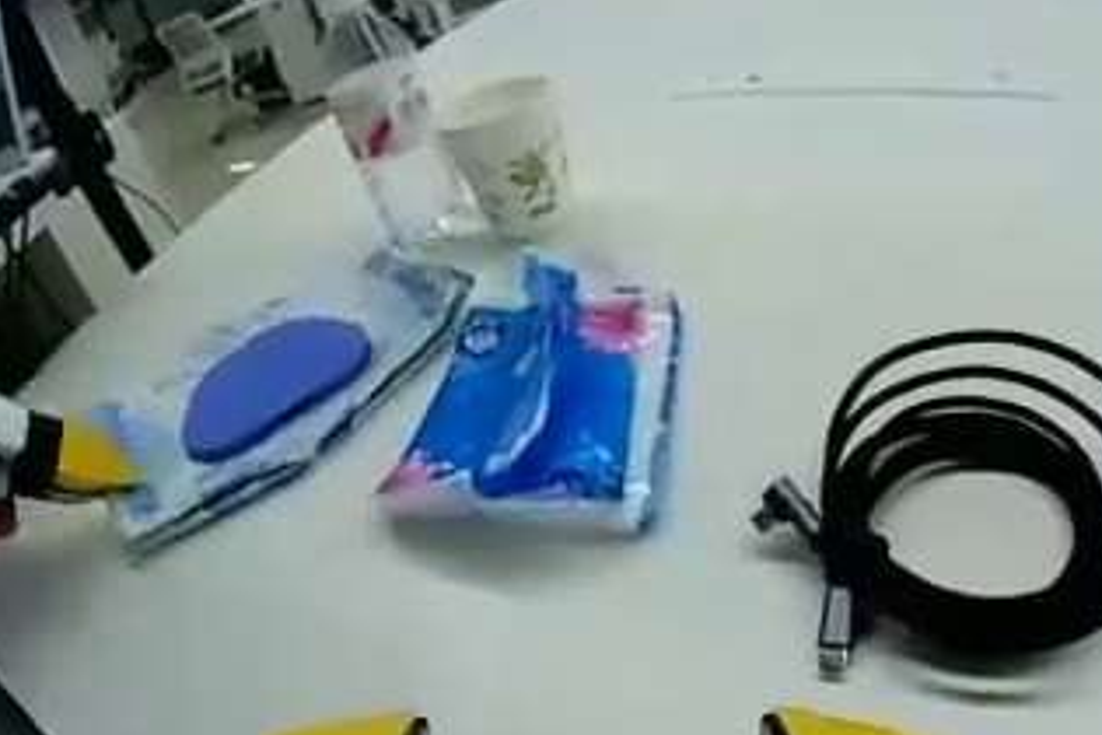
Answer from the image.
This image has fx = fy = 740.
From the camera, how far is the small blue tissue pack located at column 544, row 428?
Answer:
10.5 inches.
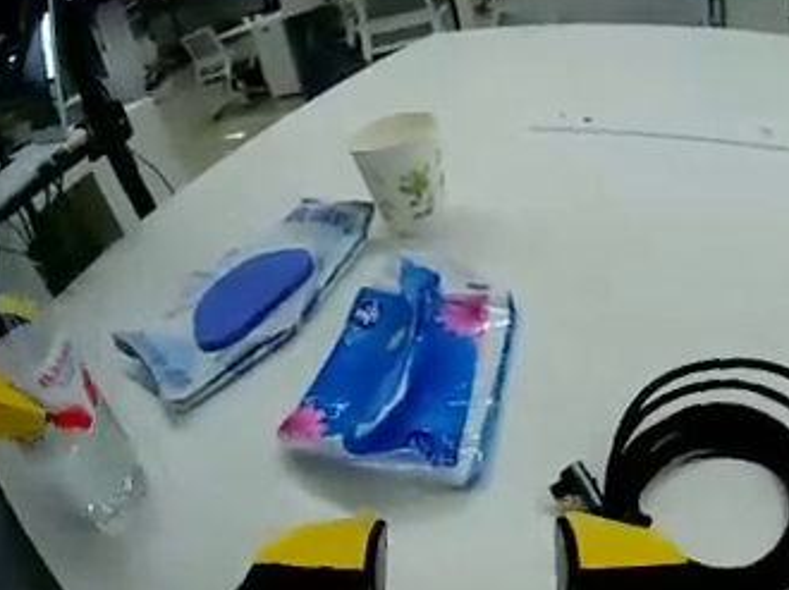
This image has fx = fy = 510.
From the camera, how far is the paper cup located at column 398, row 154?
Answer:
13.6 inches.
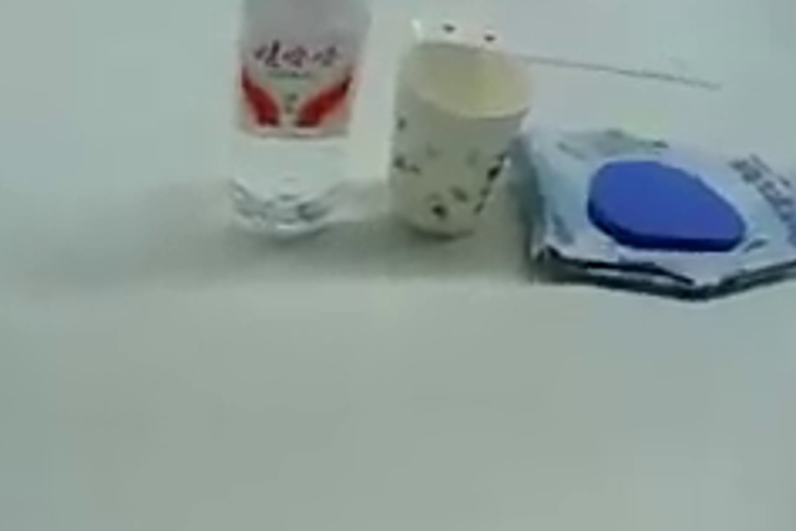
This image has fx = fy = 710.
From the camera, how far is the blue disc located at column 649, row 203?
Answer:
16.3 inches.
